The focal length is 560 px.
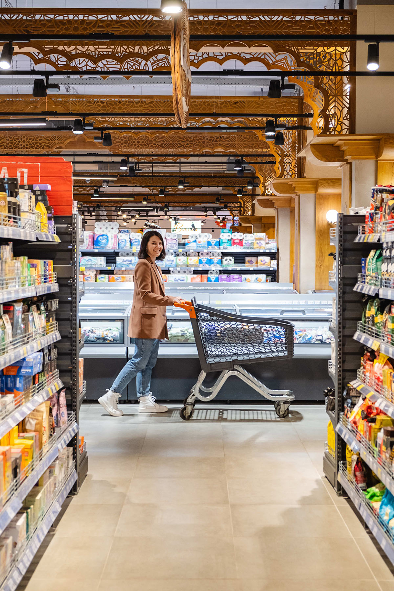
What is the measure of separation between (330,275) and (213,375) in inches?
98.2

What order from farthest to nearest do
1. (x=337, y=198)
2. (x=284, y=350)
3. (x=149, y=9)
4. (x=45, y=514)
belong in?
(x=337, y=198) > (x=149, y=9) > (x=284, y=350) > (x=45, y=514)

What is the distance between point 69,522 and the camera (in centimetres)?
340

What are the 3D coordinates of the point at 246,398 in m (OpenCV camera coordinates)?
(0.54, 1.12, 6.11)

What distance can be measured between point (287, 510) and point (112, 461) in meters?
1.51

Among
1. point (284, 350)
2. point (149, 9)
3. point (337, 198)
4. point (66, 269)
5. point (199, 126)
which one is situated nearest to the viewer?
point (66, 269)

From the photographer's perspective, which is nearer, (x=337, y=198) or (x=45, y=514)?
(x=45, y=514)

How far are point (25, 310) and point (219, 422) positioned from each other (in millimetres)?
2924

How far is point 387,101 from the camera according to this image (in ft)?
25.9

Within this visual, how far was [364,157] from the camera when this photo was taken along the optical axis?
803 centimetres

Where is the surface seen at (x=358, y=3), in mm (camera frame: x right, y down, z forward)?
(2231, -4038, 7730)

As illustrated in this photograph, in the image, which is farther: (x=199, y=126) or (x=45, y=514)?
(x=199, y=126)

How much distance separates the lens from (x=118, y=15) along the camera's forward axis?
7398mm

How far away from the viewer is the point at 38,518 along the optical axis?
9.66 feet

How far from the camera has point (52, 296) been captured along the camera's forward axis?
384 cm

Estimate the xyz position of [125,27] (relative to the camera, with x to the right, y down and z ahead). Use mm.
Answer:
(-942, -3538, 7379)

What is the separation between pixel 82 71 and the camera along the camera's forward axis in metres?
6.96

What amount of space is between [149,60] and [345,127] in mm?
3036

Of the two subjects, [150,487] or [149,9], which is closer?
[150,487]

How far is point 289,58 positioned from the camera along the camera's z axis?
11.1 meters

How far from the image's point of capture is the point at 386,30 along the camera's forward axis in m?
7.77

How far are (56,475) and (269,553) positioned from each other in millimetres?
1318

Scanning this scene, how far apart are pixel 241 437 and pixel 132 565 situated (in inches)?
90.6
